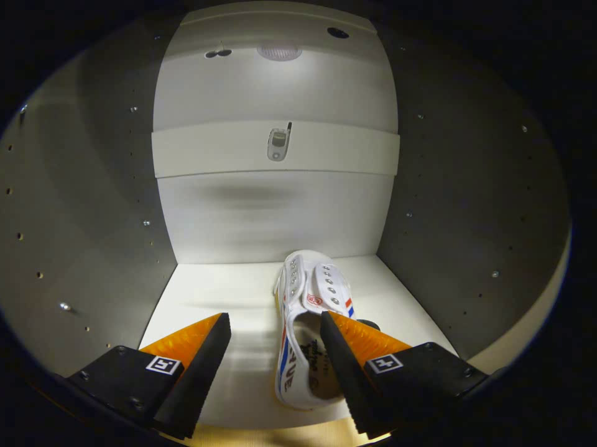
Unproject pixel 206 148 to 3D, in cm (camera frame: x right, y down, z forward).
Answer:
(-11.0, -10.8, 21.8)

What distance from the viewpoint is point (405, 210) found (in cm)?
26.2

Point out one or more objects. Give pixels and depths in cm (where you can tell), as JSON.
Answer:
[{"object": "shoe", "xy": [311, 310]}, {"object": "cabinet", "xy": [80, 205]}, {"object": "shelf", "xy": [224, 151], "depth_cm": 22.5}]

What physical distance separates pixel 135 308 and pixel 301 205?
0.829ft

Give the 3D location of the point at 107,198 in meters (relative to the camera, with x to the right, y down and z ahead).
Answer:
(-0.171, -0.029, 0.122)

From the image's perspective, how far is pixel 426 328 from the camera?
177 mm

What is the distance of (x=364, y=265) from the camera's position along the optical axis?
0.308m

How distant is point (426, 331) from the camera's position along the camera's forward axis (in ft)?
0.566

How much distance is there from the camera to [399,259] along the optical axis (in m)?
0.276

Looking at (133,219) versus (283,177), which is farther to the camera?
(283,177)

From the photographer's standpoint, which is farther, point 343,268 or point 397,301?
point 343,268

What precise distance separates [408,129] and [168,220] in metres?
0.371

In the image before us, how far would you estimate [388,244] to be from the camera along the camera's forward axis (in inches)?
12.04

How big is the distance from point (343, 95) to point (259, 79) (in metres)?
0.111

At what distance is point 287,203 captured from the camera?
0.271 m

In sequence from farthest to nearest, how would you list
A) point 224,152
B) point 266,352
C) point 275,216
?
point 275,216
point 224,152
point 266,352

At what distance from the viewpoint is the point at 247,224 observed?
27.5 cm

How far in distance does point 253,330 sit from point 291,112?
0.292 metres
